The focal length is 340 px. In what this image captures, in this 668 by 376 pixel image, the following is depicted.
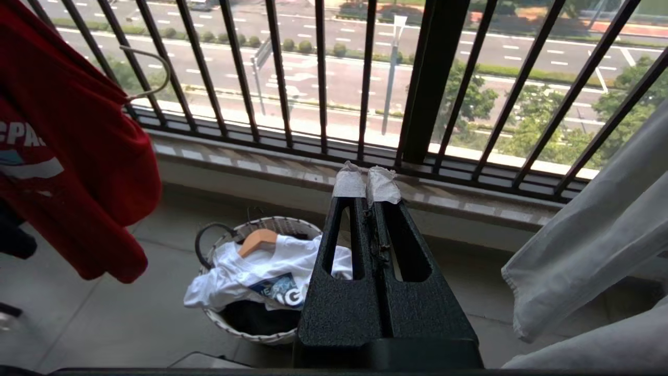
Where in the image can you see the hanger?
(168, 72)

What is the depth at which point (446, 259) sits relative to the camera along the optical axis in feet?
3.919

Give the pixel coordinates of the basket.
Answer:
(284, 224)

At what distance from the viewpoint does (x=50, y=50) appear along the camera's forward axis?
0.317 m

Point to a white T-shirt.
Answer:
(271, 266)
